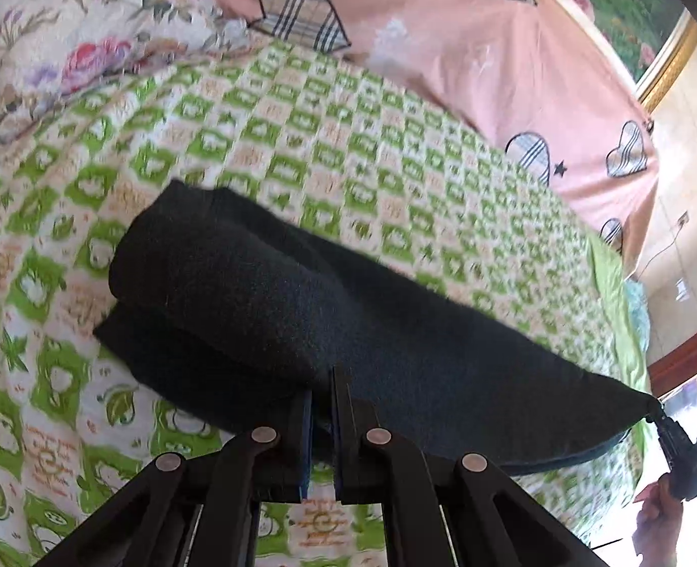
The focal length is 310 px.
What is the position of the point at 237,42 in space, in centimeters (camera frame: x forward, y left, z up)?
(35.7, 16.2, 38.4)

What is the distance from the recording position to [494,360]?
22.5cm

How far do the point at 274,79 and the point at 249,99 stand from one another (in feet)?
0.246

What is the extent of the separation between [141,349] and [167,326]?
0.021 meters

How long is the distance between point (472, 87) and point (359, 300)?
1.706 feet

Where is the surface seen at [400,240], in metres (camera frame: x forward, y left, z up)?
(0.313, -0.053, 0.043)

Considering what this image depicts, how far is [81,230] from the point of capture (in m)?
0.154

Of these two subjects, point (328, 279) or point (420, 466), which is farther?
point (328, 279)

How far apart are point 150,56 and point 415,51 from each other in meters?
0.414

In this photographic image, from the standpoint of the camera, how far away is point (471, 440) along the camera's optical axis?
0.187 m

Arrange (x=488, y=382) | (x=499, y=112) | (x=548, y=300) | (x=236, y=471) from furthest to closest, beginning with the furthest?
(x=499, y=112)
(x=548, y=300)
(x=488, y=382)
(x=236, y=471)

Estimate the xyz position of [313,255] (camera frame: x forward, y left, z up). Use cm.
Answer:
(18.7, 2.1, 1.7)

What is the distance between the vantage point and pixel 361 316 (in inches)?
7.34

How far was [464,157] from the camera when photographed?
1.574ft

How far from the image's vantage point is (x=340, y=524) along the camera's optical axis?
0.470 ft

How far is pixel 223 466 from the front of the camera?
6.0 centimetres

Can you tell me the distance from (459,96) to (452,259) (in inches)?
14.12

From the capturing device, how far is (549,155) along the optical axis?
57.8 cm

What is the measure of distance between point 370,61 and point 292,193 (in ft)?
1.158

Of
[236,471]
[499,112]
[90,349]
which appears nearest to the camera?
[236,471]

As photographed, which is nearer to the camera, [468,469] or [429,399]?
[468,469]

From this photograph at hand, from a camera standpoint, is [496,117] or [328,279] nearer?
[328,279]

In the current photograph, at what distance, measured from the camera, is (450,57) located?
0.423m
